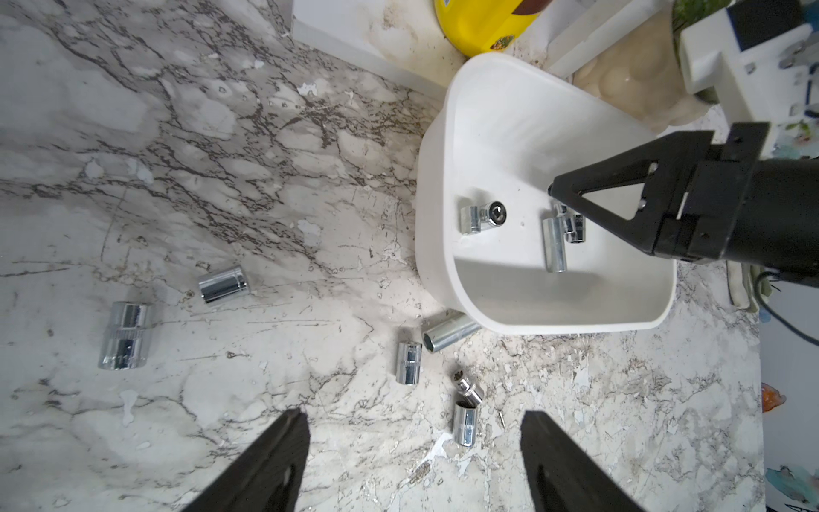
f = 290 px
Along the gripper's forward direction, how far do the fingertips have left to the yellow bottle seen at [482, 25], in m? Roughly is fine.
0.18

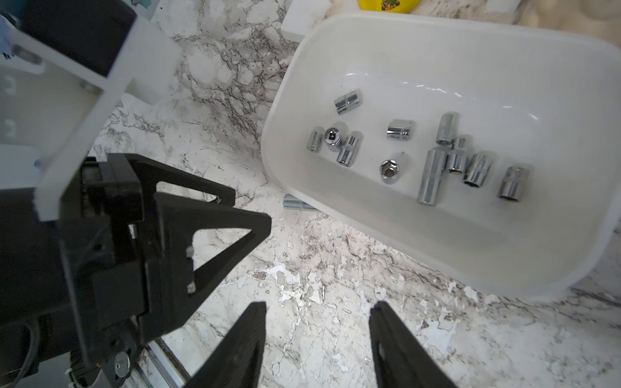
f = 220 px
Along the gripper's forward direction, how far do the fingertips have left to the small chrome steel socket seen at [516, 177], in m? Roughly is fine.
0.10

